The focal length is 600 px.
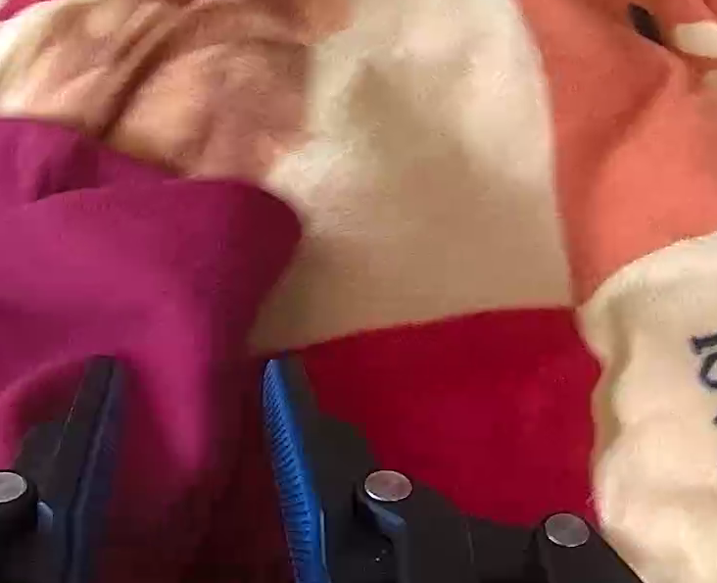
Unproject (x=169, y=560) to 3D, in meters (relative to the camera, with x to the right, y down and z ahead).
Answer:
(-0.041, 0.066, 0.130)

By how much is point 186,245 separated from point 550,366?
115 millimetres

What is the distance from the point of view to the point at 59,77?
208 millimetres

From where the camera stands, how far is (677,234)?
7.38 inches

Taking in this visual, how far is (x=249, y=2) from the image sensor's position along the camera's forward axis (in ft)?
0.696

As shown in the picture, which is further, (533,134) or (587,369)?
(533,134)

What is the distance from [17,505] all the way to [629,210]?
20.3cm

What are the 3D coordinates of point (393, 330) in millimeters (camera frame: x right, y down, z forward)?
(10, 11, 176)

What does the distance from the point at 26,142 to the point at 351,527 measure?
0.184 meters

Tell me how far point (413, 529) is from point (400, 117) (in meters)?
0.156

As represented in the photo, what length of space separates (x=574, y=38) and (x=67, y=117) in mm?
203

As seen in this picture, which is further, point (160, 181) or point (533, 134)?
point (533, 134)

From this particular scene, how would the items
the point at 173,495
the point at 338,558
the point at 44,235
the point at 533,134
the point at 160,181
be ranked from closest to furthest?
the point at 338,558 → the point at 173,495 → the point at 44,235 → the point at 160,181 → the point at 533,134

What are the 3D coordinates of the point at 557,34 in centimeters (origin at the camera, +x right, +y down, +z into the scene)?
(8.6, -9.8, 22.0)

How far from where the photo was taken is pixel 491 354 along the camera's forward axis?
177 millimetres

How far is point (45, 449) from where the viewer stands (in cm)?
8.3

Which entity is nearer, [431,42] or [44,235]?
[44,235]

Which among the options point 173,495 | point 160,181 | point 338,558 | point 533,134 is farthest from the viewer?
point 533,134

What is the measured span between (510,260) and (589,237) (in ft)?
0.116

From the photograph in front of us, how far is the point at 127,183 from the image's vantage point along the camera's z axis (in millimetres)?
185

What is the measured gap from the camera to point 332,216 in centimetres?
18.6

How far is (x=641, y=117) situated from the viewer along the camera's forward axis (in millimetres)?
218

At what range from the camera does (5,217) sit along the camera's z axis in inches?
6.67
